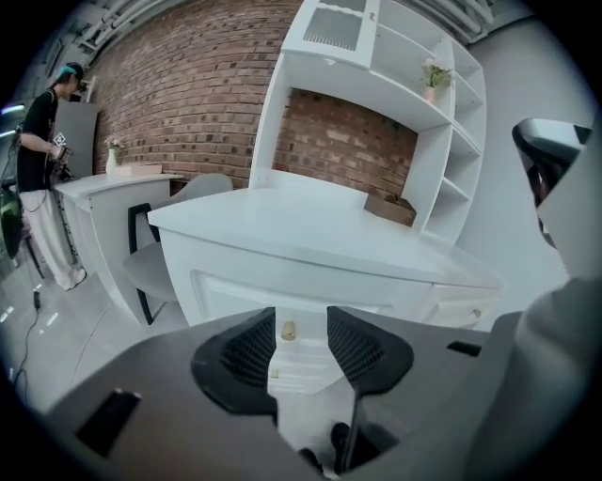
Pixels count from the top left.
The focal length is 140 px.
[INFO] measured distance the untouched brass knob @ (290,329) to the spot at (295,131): 81.5cm
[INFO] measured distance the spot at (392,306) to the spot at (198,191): 87.5cm
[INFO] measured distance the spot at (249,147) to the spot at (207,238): 73.5cm
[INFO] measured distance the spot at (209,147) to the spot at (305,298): 92.9cm
